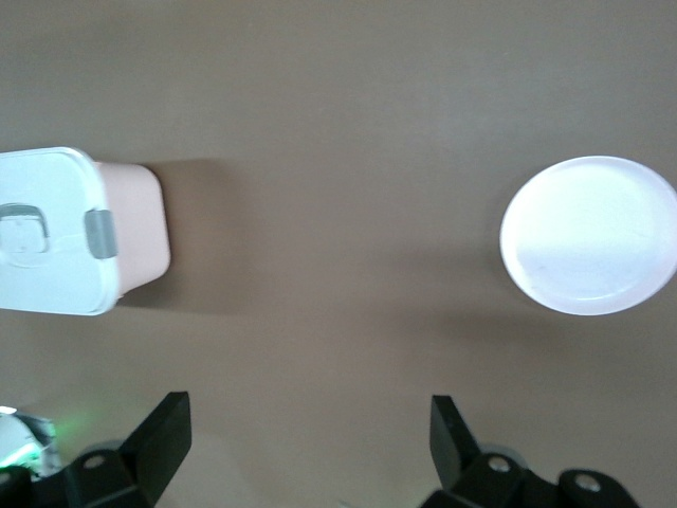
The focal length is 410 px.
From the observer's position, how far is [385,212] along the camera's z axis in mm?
559

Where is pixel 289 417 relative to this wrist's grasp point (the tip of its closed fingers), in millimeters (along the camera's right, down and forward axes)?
(-76, 212, 521)

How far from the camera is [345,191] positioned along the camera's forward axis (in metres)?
0.574

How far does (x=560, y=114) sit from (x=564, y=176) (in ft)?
0.231

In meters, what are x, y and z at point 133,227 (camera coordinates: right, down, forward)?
(-0.312, -0.043, 0.613)

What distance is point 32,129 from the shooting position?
2.516 feet

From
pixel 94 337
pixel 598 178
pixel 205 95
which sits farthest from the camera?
pixel 94 337

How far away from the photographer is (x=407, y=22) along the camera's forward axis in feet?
1.651

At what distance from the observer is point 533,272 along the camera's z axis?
502mm

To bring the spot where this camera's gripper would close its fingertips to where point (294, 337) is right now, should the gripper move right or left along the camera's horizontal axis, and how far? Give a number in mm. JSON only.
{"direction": "left", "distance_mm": 63}

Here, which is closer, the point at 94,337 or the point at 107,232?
the point at 107,232

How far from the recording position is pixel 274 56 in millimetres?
572

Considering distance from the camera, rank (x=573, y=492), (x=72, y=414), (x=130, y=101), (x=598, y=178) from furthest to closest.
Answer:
1. (x=72, y=414)
2. (x=130, y=101)
3. (x=598, y=178)
4. (x=573, y=492)

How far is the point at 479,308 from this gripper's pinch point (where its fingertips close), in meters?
0.424

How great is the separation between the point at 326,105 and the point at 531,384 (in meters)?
0.464

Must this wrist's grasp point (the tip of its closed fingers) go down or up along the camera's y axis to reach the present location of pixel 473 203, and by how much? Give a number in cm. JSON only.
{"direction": "up", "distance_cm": 12.6}

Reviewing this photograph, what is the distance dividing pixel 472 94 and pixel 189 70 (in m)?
0.422

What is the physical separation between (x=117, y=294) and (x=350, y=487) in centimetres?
47.7

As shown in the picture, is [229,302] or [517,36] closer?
[517,36]

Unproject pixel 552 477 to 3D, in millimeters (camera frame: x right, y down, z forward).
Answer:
(285, 300, 547)

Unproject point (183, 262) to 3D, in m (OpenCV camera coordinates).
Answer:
(-0.270, 0.013, 0.700)

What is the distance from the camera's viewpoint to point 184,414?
144 mm

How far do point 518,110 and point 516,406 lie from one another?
38.2 centimetres

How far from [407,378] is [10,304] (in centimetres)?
63.9

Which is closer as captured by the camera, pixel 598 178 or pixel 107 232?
pixel 598 178

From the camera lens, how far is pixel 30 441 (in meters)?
0.936

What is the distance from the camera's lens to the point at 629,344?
486 millimetres
